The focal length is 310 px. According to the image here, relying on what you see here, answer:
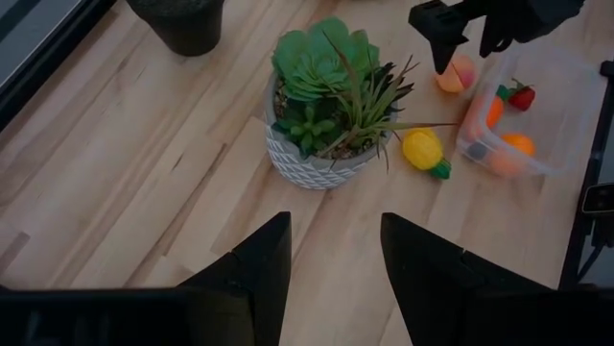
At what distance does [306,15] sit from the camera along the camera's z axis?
0.462 m

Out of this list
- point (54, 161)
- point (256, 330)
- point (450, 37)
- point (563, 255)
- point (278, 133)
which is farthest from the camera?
point (563, 255)

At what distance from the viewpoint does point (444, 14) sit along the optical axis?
325 millimetres

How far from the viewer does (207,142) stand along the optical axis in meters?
0.398

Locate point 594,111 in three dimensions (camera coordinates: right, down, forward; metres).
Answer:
(0.456, -0.104, 0.492)

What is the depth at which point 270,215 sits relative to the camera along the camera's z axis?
1.266 ft

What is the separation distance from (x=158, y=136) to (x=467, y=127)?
0.409 metres

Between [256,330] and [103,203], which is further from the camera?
[103,203]

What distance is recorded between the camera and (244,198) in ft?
1.268

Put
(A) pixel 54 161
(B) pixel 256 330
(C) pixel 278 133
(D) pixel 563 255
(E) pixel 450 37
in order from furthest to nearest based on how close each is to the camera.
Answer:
(D) pixel 563 255 → (A) pixel 54 161 → (E) pixel 450 37 → (C) pixel 278 133 → (B) pixel 256 330

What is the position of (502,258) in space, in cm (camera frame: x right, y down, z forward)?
(25.8, 11.0, 41.2)

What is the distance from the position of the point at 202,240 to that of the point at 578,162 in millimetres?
551

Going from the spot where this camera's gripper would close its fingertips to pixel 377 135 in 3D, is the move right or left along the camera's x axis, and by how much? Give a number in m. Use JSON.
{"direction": "right", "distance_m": 0.043}

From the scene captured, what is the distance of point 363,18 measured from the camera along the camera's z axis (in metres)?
0.473

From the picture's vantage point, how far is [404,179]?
421mm

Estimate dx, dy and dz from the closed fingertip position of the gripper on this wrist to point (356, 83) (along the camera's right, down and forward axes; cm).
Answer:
(3.0, -9.7, 15.2)

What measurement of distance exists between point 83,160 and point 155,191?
9.5cm

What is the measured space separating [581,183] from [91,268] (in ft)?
2.188

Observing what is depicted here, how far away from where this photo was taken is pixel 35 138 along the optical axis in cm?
37.3

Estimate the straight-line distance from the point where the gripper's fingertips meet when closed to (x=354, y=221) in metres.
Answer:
0.296

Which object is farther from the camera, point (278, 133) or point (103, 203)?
point (103, 203)

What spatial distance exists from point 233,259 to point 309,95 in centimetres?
20.8

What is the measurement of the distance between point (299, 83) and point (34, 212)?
1.127ft

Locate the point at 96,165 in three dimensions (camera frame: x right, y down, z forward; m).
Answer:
(-0.259, -0.012, 0.374)

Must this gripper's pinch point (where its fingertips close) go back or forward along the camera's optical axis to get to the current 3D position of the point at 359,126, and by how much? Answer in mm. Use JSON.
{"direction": "forward", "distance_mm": 156}

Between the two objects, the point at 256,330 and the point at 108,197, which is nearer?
the point at 256,330

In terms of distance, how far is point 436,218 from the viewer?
413mm
